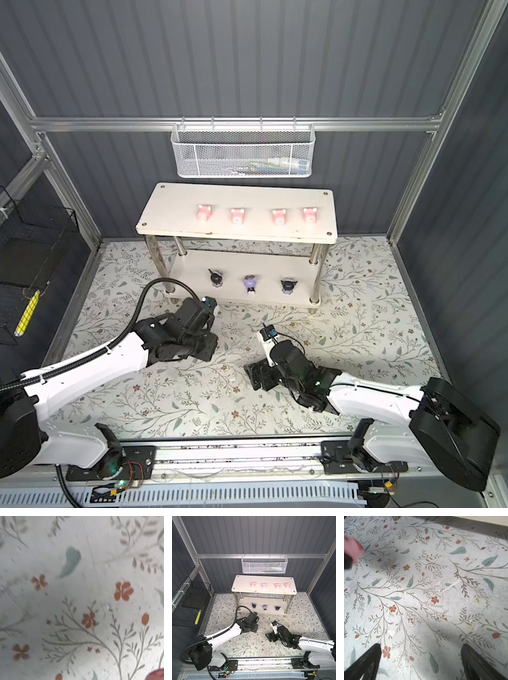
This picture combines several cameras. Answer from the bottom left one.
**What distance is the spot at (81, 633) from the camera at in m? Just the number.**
0.203

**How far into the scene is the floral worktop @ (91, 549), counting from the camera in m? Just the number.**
0.203

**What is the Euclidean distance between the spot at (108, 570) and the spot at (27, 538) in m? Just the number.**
0.070

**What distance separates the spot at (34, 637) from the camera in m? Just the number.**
0.212

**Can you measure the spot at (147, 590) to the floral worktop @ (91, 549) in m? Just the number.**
0.058

